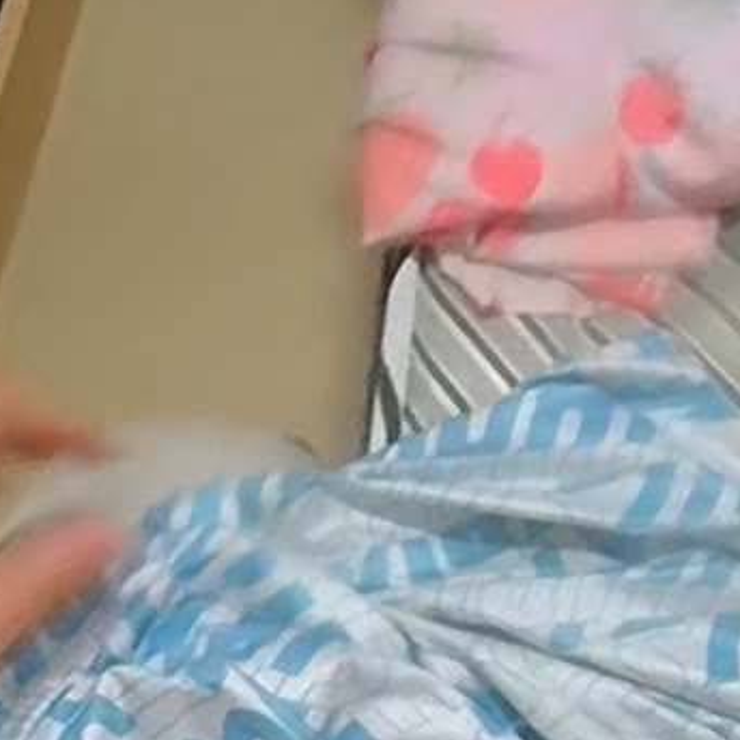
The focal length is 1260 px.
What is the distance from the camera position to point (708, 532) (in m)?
0.40

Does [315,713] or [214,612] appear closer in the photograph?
[315,713]

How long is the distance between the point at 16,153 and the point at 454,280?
748 millimetres

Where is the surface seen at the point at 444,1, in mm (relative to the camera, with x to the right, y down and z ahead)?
(30, -148, 514)

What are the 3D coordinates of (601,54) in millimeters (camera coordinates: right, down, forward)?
(89, -121, 486)

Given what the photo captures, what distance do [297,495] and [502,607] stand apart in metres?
0.08

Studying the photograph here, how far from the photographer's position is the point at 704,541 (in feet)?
1.31

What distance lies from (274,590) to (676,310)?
18.6 centimetres

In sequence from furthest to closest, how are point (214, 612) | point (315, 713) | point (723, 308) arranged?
point (723, 308) → point (214, 612) → point (315, 713)

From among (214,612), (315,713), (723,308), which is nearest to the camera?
(315,713)

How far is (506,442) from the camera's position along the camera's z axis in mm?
434

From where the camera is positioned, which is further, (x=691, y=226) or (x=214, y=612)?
(x=691, y=226)

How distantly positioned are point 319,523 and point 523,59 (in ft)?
0.66

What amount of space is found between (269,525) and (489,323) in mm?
118

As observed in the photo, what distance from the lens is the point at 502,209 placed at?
0.48 meters

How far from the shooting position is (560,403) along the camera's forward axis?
0.43 metres

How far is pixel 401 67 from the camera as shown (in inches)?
19.97

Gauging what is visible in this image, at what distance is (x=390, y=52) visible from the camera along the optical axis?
1.680ft

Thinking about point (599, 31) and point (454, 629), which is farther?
point (599, 31)

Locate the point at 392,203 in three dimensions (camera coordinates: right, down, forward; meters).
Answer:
(0.009, -0.063, 0.484)

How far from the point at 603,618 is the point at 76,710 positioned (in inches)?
6.51

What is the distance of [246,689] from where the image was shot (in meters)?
0.37

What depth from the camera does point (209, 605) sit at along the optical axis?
415 millimetres
